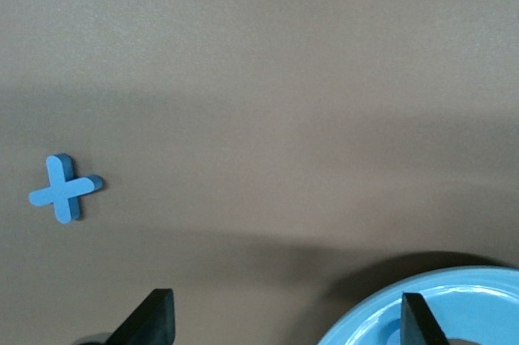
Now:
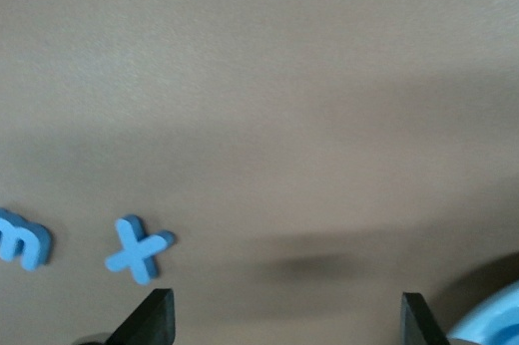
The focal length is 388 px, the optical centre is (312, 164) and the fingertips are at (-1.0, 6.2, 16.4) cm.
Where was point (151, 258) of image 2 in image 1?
[76, 198]
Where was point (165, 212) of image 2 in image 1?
[99, 158]
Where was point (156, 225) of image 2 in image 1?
[87, 169]
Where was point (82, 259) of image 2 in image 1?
[5, 189]
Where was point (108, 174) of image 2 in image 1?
[47, 110]
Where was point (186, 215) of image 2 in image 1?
[120, 166]
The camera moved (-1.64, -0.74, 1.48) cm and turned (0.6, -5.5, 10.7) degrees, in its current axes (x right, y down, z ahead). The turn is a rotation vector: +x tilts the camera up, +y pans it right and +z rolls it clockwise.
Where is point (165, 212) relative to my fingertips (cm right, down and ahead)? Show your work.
Same point in image 1: (99, 158)
Lens distortion: small, but the parallax is too slight for a reliable depth
Depth by eye ≈ 20.8 cm
Right of the camera = (x - centre x) * depth / focal length = (165 - 312) * 20.8 / 388 = -7.9 cm
Down from the camera = (y - centre y) * depth / focal length = (212 - 164) * 20.8 / 388 = 2.6 cm
From the fingertips = (right, down, depth) - fingertips = (-7.9, 2.6, 20.8) - (-1.0, 6.2, 16.4) = (-6.9, -3.6, 4.4) cm
Between the fingers? no
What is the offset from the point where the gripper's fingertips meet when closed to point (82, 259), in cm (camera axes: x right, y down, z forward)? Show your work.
Same point in image 1: (5, 189)
Lens distortion: small
With the camera's turn undone = (5, 189) rotated by (-0.6, 5.5, -10.7) degrees = (70, 241)
Disparity in y = 241 - 259 = -18 px
Pixels from centre = 241 - 164 = 77 px
Depth = (focal length * move down - pixels from centre * move ahead) / disparity = (388 * (-0.74) - 77 * 1.48) / (-18) = (-287.12 - 113.96) / (-18) = -401.08 / (-18) = 22.3 cm
Right of the camera ≈ -13.4 cm
Down from the camera ≈ 5.5 cm
From the fingertips = (right, down, depth) - fingertips = (-13.4, 5.5, 22.3) - (-1.0, 6.2, 16.4) = (-12.4, -0.7, 5.9) cm
Between the fingers? no
